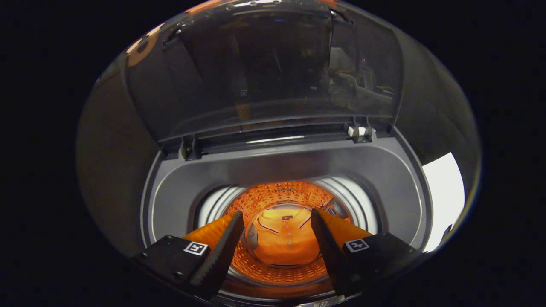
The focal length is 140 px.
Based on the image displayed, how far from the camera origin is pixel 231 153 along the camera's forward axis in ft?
0.49

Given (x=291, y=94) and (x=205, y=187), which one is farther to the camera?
(x=205, y=187)

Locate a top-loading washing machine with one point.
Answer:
[273, 171]

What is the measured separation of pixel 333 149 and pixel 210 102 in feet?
0.48

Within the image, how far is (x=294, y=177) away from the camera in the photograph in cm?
18.1

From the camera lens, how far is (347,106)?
137 mm

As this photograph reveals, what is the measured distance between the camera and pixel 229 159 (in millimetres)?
146

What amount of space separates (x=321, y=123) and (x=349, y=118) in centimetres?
3.7

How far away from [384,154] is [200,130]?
231 mm

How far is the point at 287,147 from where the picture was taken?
0.15 meters

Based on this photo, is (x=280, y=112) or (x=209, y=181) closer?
(x=280, y=112)

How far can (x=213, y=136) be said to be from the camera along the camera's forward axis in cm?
15.8

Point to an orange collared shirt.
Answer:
(283,241)

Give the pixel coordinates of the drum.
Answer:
(273, 194)

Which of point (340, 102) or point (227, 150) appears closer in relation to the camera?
point (340, 102)

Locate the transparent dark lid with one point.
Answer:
(264,72)

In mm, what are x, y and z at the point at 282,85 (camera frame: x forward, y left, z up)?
(122, -6, 84)

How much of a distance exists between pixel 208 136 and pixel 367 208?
0.25 meters

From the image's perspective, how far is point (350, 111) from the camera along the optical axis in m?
0.14

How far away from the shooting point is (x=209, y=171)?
159mm

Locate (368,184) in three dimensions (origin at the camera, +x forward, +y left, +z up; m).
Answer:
(0.173, -0.137, -0.044)
